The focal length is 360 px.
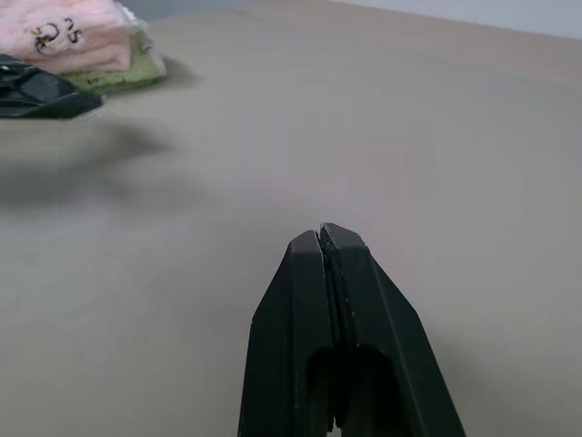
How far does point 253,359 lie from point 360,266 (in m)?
0.027

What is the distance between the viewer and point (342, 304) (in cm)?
6.5

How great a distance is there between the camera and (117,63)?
1.247 feet

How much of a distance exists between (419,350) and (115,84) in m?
0.426

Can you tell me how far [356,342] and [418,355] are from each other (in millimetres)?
11

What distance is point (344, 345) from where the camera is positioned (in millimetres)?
60

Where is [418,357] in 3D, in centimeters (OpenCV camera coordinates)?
(2.2, 2.3, 5.8)

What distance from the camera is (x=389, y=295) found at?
0.217ft

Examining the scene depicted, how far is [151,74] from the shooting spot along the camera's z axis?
408 millimetres

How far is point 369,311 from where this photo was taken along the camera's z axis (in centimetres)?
6.2

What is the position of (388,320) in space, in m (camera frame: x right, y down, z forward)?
(0.018, 0.018, 0.062)

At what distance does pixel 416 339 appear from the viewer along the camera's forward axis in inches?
2.40

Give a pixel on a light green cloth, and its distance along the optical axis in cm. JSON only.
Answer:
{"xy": [127, 72], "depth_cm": 39.0}

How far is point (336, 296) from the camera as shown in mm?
68
